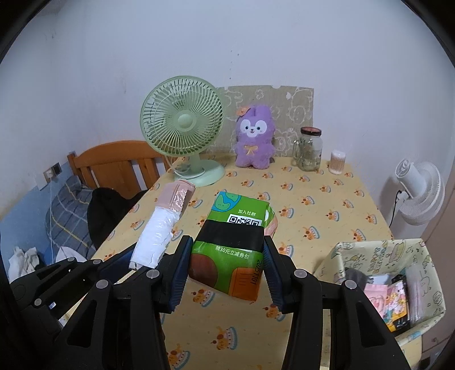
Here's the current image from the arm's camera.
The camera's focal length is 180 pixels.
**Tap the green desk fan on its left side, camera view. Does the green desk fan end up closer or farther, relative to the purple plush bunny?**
Closer

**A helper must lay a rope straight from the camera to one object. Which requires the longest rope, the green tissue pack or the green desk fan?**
The green desk fan

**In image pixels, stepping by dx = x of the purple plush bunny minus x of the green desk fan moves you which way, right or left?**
Right

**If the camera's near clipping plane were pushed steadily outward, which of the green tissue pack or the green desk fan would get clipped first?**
The green tissue pack

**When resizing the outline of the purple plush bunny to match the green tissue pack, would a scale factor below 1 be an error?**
No

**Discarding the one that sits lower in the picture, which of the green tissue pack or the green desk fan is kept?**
The green desk fan

